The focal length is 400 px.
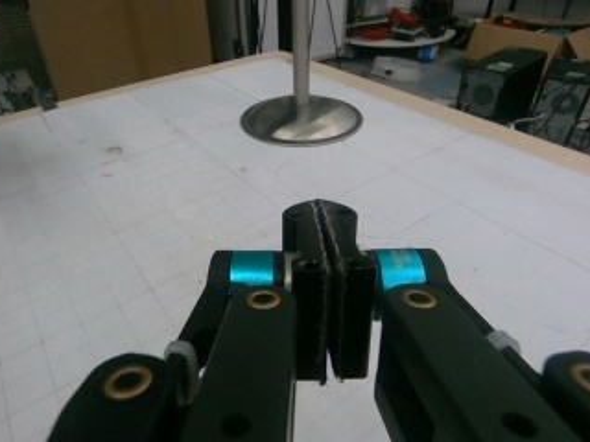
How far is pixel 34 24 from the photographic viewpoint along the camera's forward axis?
152.4 cm

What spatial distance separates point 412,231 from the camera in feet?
1.052

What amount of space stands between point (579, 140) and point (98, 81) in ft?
6.922

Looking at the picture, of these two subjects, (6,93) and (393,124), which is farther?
(6,93)

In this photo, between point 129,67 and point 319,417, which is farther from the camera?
point 129,67

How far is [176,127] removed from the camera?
47.7 cm

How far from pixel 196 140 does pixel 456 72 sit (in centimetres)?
260.5

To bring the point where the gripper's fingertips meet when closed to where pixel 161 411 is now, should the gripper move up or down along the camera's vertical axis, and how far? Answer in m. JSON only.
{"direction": "down", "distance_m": 0.018}

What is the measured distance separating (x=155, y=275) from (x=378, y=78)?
251.7 cm

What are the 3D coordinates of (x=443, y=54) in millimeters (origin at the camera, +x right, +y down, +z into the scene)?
(1078, -1217, 2965)

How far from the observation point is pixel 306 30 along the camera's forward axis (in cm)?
42.9

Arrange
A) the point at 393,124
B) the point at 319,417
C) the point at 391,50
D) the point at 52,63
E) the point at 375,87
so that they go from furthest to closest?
the point at 391,50, the point at 52,63, the point at 375,87, the point at 393,124, the point at 319,417

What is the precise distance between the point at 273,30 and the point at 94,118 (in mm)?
1584

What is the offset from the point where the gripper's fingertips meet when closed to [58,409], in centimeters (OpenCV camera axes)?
(-12.8, 9.4, 9.2)

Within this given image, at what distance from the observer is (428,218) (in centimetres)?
33.4

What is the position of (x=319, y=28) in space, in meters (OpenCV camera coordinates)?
(0.142, -1.119, 2.328)

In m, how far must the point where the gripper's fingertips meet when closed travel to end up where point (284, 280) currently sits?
0.034

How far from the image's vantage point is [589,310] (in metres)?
0.259

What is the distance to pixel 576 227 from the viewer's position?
1.061 ft

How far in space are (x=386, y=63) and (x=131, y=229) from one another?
2743 millimetres

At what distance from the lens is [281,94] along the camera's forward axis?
56.1 cm

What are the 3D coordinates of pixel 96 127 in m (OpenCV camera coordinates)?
(-0.246, -0.116, 0.484)

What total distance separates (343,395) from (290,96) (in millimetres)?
416

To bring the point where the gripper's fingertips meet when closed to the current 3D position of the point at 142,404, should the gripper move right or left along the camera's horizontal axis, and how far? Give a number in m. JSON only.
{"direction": "left", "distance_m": 0.022}

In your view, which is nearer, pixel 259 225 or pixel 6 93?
pixel 259 225

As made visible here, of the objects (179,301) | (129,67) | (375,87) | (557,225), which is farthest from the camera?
(129,67)

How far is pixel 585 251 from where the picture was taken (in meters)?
0.302
